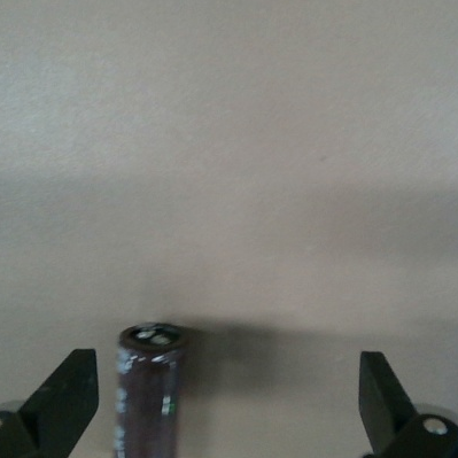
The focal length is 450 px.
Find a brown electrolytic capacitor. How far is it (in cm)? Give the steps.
Pixel: (152, 351)
Edge pixels: (117, 398), (177, 403)
Size in pixels = √((177 - 117)² + (403 - 398)²) = 60 px
Real size ≈ 2.4 cm
Depth = focal length × real size / size in pixels = 450 × 2.4 / 60 = 18.0 cm
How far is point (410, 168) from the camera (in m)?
0.19
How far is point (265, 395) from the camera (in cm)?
20.5
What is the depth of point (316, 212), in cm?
19.6
